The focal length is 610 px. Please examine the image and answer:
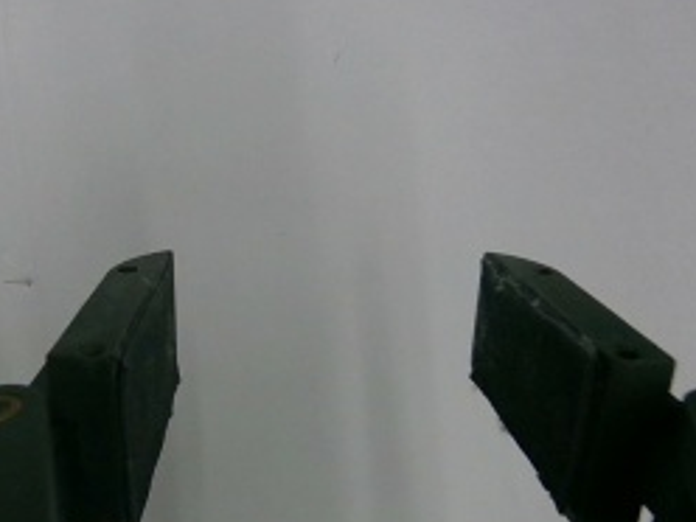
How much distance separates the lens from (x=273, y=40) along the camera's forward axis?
178 mm

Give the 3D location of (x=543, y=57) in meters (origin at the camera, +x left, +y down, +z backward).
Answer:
(-0.072, -0.076, -0.238)

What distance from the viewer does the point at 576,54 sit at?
0.248 m

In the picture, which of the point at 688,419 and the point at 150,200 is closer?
the point at 688,419

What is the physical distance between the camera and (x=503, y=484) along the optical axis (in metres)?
0.215

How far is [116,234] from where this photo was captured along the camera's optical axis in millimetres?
151

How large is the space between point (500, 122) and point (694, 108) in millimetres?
117

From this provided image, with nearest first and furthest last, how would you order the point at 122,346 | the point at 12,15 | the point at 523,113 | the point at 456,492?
the point at 122,346 → the point at 12,15 → the point at 456,492 → the point at 523,113

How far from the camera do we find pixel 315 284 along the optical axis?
0.181m

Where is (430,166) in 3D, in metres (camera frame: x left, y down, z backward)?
(-0.027, -0.031, -0.206)

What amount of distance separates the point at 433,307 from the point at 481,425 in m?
0.044

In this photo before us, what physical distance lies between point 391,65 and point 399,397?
0.106 metres

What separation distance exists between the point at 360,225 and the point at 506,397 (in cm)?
10.4

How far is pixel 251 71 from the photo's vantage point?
17.4 cm

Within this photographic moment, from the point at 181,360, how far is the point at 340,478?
0.201ft

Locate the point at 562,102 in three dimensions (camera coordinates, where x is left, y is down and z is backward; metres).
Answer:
(-0.080, -0.060, -0.242)

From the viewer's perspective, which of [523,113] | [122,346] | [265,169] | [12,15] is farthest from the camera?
[523,113]

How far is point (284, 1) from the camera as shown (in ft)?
0.594

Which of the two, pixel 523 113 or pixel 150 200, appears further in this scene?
pixel 523 113

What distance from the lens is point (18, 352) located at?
0.449 ft

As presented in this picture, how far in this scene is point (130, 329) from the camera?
7.0 centimetres

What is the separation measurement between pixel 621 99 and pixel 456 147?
0.092 m

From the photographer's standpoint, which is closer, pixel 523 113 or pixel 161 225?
pixel 161 225
